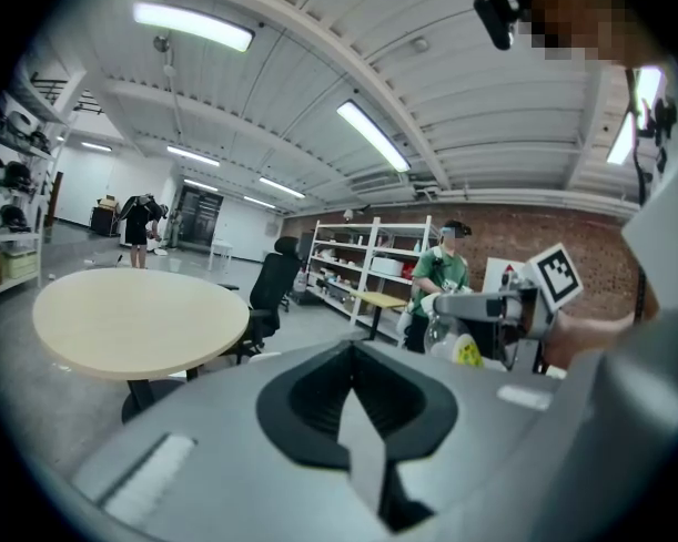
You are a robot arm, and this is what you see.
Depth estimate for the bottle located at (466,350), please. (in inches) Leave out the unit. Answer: 5.6
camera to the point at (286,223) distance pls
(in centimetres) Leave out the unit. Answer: 570.8
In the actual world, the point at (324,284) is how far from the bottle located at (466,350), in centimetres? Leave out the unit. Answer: 383.2
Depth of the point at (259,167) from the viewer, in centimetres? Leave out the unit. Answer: 330.2
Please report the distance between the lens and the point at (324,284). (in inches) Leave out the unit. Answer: 155.0
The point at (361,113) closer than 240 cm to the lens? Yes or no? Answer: yes
